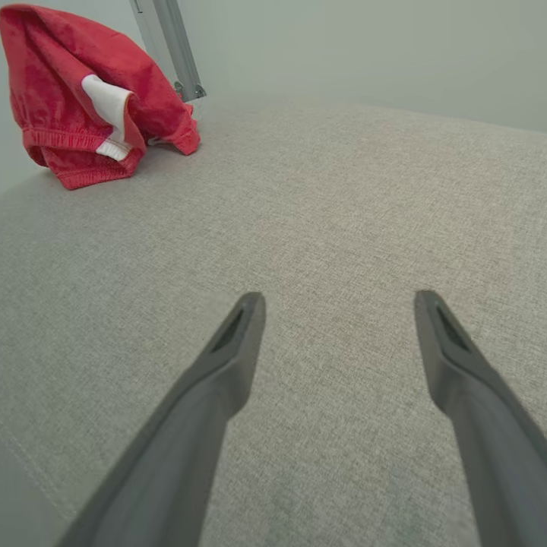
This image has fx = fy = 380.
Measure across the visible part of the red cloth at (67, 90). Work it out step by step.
Actual size ≈ 14.4 cm
Edge pixels: (12, 104), (159, 69)
Size in the image = sqrt((159 - 12)^2 + (104 - 69)^2) = 151 px
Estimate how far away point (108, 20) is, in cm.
75.8
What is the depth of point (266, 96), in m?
0.534
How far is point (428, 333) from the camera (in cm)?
9.4
